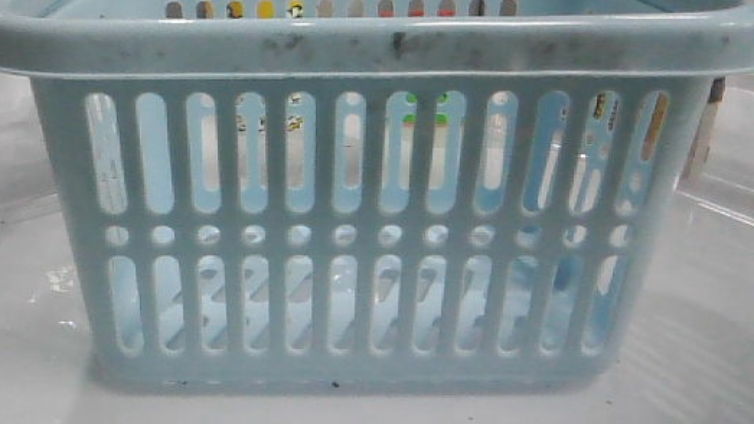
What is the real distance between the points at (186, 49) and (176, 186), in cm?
6.5
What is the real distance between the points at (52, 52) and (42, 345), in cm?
19.5
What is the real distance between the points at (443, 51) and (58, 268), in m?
0.301
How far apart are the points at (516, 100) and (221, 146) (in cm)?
11.4
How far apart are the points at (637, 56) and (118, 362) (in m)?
0.251
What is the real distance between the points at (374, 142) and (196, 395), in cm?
15.6
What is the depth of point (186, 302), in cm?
31.2
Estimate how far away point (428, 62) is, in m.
0.242
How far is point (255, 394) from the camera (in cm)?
34.3
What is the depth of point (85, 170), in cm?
28.4
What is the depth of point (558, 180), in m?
0.284
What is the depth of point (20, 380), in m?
0.352
